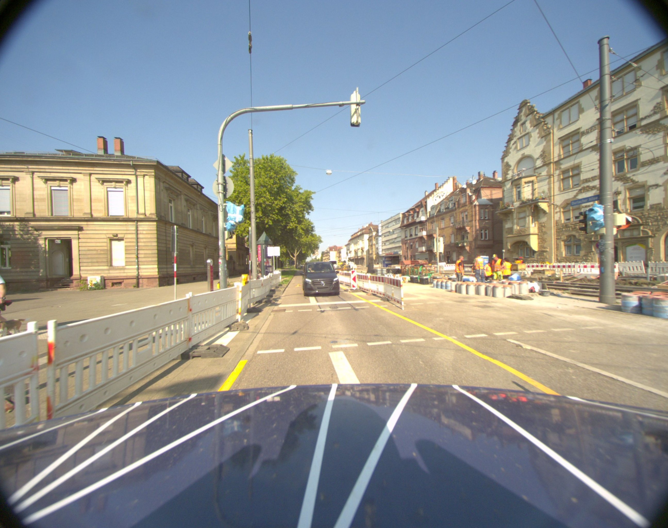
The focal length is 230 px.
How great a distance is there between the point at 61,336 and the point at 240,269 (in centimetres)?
3874

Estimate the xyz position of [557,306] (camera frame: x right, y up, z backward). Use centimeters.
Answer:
(786, -141, -832)

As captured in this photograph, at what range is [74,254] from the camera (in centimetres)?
1745

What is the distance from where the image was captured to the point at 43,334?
5.97 metres

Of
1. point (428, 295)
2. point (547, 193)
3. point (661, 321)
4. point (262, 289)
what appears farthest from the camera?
point (547, 193)

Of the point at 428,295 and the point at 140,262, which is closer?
the point at 428,295

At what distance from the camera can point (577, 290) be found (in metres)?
13.1

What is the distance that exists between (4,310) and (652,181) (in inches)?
1473

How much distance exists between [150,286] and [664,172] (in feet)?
137

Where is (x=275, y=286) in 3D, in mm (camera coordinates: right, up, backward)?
(-4150, -1400, -16383)

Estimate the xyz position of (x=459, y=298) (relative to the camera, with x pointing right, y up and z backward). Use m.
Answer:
(5.66, -1.46, -10.73)

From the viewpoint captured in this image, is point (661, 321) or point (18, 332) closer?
point (18, 332)

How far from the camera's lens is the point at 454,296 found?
37.8ft

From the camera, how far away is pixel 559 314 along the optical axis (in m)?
7.30

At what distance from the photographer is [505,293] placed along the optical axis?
9.64 meters

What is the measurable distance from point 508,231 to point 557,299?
2874cm

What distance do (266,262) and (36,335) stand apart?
18.7m

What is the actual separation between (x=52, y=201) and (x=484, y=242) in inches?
2004

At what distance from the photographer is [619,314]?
270 inches

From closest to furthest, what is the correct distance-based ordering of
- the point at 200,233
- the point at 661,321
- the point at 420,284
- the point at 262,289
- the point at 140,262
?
the point at 661,321 < the point at 262,289 < the point at 420,284 < the point at 140,262 < the point at 200,233

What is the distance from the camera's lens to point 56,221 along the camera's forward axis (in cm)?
1726

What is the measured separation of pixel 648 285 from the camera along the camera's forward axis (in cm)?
1248

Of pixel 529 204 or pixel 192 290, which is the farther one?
pixel 529 204
